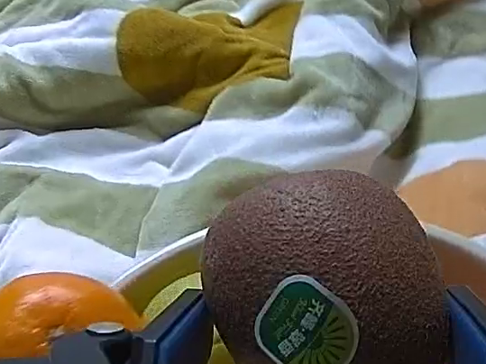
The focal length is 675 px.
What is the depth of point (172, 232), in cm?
44.6
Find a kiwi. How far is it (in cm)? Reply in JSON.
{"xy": [325, 301], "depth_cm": 11.8}
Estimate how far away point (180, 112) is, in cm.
58.6
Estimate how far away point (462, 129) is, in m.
0.583
